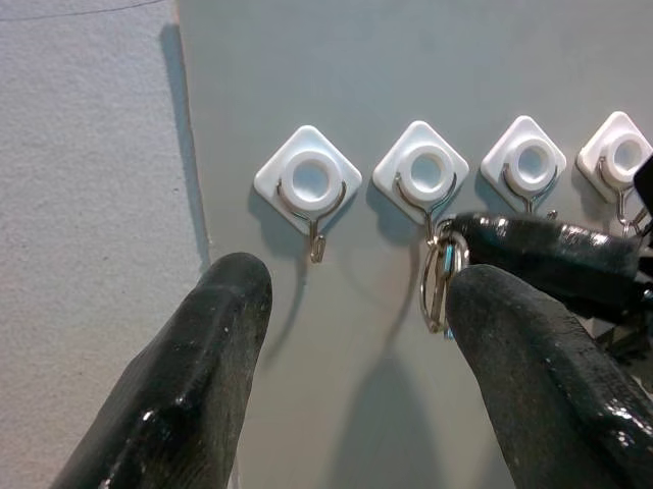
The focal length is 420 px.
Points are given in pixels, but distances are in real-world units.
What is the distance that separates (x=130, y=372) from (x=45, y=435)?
0.172m

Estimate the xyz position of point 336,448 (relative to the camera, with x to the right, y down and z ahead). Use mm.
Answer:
(4, 103, 210)

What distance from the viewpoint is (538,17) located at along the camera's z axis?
8.27 inches

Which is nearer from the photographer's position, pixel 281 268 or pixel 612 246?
pixel 612 246

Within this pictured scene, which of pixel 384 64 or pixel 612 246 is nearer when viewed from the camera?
pixel 612 246

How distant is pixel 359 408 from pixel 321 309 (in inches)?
2.17

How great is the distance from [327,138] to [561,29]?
13.7 cm

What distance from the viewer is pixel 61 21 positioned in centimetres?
17.8

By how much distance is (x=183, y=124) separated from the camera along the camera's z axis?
187mm

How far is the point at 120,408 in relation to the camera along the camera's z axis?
0.057 meters

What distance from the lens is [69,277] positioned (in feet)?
0.611

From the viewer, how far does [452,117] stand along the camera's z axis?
204 millimetres

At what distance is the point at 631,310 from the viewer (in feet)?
0.420

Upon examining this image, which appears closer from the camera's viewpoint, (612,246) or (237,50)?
(612,246)

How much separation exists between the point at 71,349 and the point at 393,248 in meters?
0.154

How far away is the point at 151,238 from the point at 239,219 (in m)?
0.040

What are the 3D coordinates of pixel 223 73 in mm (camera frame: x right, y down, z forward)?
(-46, -75, 183)

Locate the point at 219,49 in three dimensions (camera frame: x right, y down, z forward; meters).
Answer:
(-0.047, -0.085, 0.182)

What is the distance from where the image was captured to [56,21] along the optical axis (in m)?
0.178

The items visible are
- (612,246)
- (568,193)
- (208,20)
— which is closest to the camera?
(612,246)

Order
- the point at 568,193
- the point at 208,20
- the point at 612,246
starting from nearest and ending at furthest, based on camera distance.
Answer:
the point at 612,246 < the point at 208,20 < the point at 568,193

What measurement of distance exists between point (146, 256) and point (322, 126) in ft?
0.326

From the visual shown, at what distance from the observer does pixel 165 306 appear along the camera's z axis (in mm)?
191
